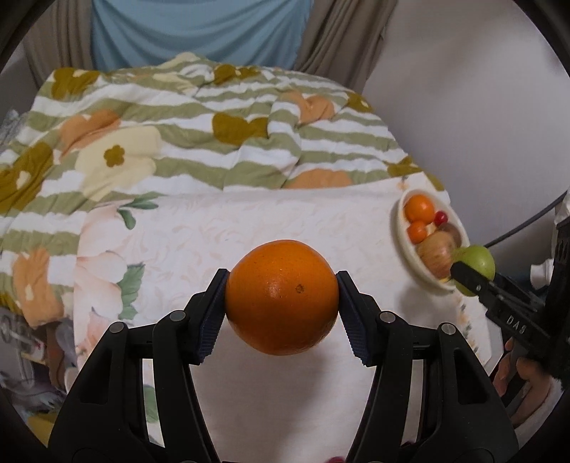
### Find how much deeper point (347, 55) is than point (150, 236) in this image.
0.834 m

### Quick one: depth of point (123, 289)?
0.187 m

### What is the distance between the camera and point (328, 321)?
0.092 m

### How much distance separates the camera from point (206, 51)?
0.970 m

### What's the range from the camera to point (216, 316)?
0.085 m

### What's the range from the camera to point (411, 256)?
0.275 m

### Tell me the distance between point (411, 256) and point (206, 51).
1.421 m

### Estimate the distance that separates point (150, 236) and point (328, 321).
0.229 m

